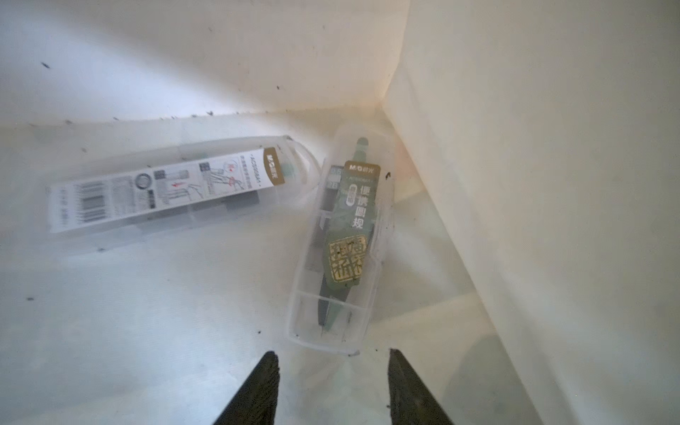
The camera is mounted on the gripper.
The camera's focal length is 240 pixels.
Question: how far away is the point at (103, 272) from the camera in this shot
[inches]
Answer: about 4.6 in

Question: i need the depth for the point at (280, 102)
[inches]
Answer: about 6.6 in

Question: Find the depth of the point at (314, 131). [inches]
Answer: about 6.7 in

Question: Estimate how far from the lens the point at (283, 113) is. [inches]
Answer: about 6.7 in

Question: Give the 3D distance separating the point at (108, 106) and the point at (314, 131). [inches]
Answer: about 4.9 in

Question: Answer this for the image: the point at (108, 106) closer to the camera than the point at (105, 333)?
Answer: no

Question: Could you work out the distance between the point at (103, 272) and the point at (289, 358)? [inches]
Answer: about 4.1 in

